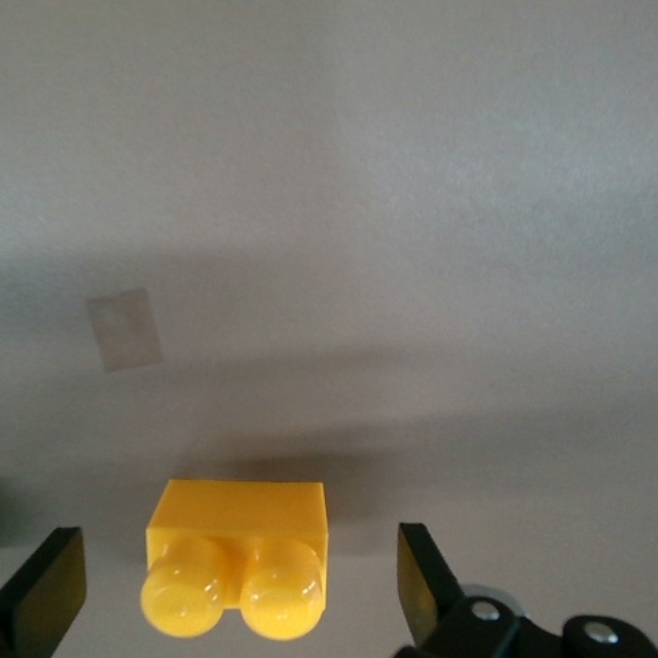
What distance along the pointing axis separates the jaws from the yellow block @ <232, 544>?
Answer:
Roughly 0.7 in.
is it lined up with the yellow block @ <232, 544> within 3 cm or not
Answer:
Yes.
